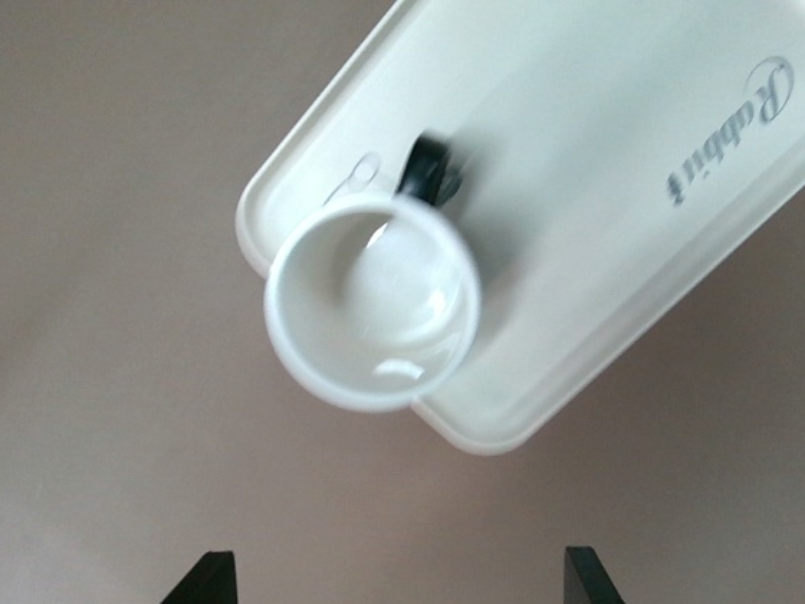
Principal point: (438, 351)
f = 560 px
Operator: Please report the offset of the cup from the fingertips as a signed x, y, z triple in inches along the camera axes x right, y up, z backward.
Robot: [-1.1, 3.5, -6.4]
